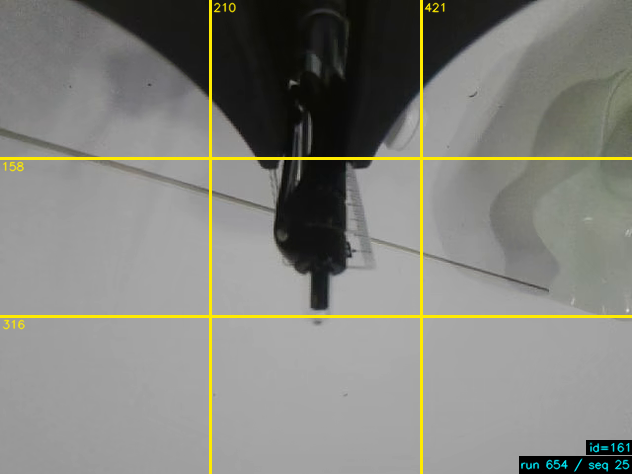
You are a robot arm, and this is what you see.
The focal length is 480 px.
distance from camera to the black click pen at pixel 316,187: 4.2 inches
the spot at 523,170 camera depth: 12.3 inches
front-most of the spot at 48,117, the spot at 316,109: the spot at 316,109
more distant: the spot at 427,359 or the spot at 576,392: the spot at 576,392
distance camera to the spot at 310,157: 4.3 inches
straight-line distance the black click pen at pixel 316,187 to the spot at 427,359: 13.9 inches
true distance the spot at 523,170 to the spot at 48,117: 10.9 inches
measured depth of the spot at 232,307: 13.8 inches
